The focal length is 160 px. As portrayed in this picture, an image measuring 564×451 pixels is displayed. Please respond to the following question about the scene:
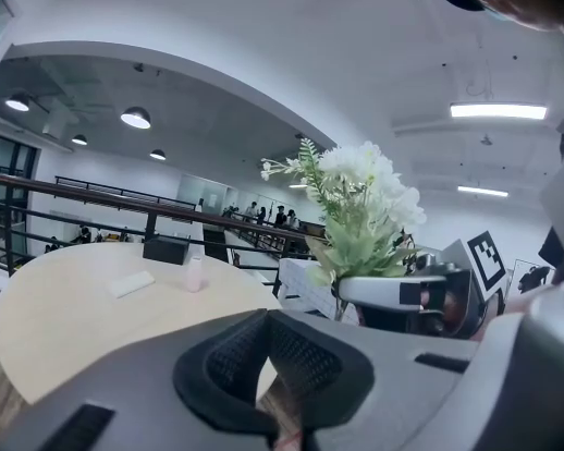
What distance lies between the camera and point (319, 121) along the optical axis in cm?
165.8

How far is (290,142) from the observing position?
4116 mm

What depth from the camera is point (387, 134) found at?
271.0 centimetres

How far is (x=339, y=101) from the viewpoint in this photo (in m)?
1.886

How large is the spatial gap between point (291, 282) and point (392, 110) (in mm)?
3332

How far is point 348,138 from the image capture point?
2.013 meters

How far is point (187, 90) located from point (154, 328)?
3.821 m

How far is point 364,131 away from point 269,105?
169.2 centimetres

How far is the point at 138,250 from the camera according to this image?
685 mm

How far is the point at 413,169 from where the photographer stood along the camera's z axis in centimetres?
380.3

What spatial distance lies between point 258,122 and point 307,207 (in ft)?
10.319

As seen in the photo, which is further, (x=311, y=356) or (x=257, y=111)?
(x=257, y=111)

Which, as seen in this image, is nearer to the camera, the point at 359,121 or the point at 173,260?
the point at 173,260

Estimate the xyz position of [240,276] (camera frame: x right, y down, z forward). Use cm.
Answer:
(-21.6, 26.4, 81.1)

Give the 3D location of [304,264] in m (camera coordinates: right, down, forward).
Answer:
(0.199, 0.340, 1.423)

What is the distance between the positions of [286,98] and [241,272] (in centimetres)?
160.4

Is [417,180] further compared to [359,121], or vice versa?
[417,180]

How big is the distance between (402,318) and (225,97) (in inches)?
149.79

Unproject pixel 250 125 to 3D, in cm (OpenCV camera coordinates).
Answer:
(-71.6, -242.2, 360.6)

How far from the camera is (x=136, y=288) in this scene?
0.395m

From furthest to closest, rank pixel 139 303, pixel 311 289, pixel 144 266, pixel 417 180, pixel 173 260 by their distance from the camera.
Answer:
pixel 417 180
pixel 311 289
pixel 173 260
pixel 144 266
pixel 139 303

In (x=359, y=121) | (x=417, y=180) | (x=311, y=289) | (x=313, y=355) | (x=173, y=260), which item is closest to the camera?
(x=313, y=355)

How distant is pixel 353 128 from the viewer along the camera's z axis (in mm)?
2094
